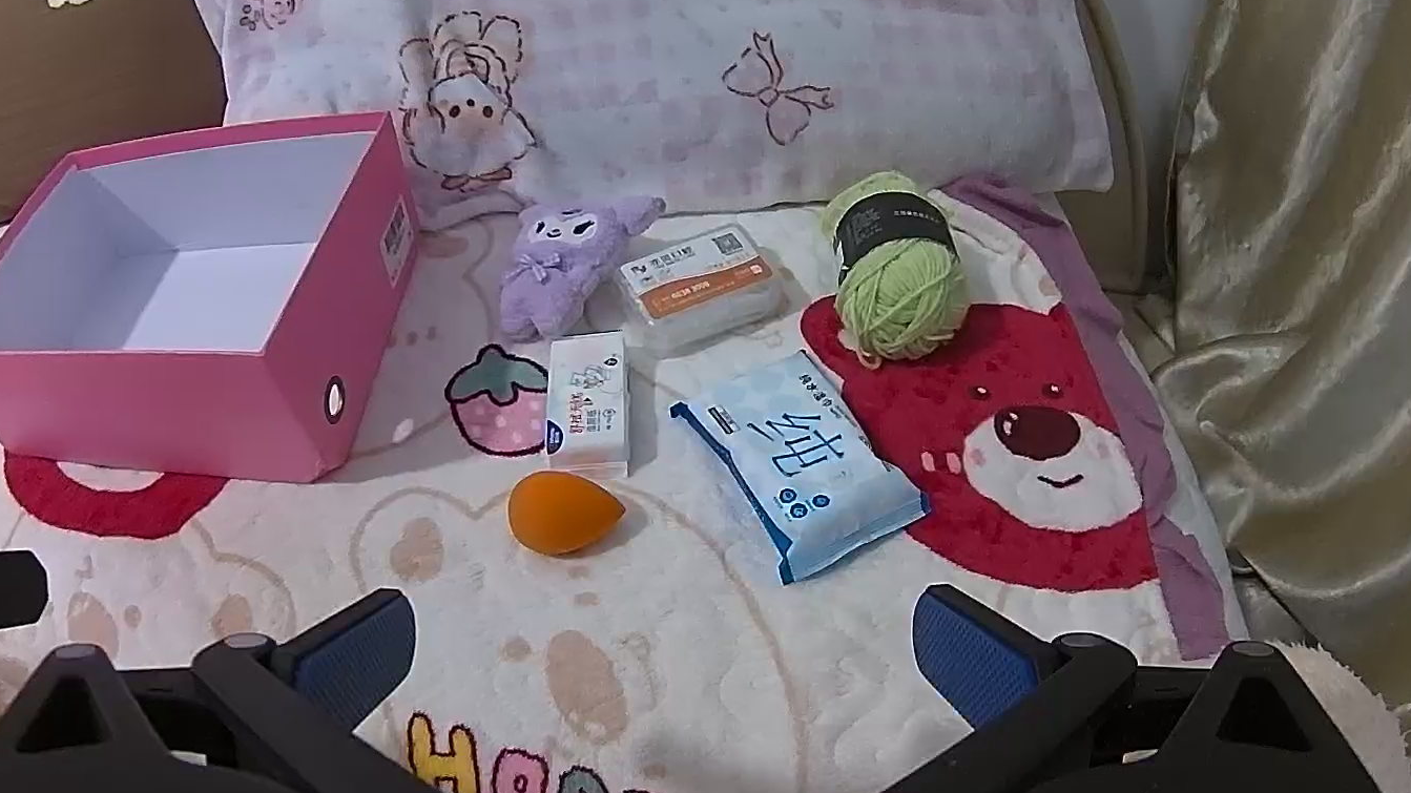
<question>Would swinging the camera left bring the empty pink box located at (143,405) closer to the middle of the image?</question>
<answer>Yes</answer>
<question>If the green yarn ball located at (899,274)'s image x-coordinate (increasing rightward) were mistakenly reported using the orange egg-shaped sponge located at (563,513)'s, would the value be too small or too large?</question>
<answer>Too small</answer>
<question>Which side edge of the image is the purple plush located at (563,269) not nearer to than the blue wipes pack located at (800,468), right or left?</question>
<answer>Right</answer>
<question>Picture this frame reflected across its vertical center line. On which side of the orange egg-shaped sponge located at (563,513), left or right, does the green yarn ball located at (899,274) land?</question>
<answer>Left</answer>
<question>If the photo is rotated 90 degrees clockwise, which ends up farther right: the purple plush located at (563,269) or the small white tissue pack located at (589,405)?</question>
<answer>The purple plush</answer>
<question>Suppose the image is mirrored across its vertical midline. Is the empty pink box located at (143,405) then right or left of centre?</question>
<answer>Right</answer>
